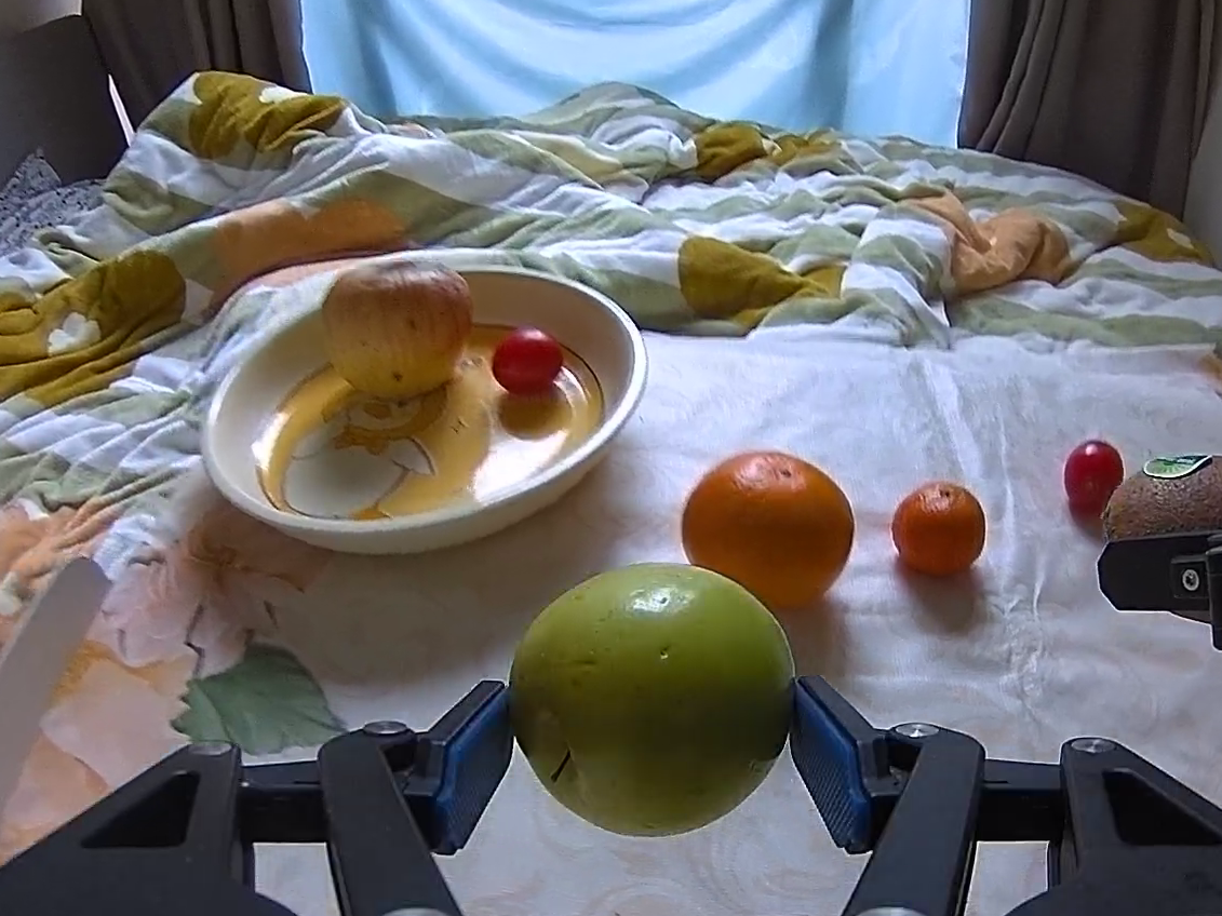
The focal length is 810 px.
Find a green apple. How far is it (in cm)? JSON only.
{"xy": [649, 687], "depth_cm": 11.9}
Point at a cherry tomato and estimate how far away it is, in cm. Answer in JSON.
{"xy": [529, 361], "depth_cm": 34.8}
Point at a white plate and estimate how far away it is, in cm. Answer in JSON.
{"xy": [572, 312], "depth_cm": 37.9}
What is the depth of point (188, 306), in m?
0.817
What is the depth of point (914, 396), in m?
0.368
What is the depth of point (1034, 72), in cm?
113.5
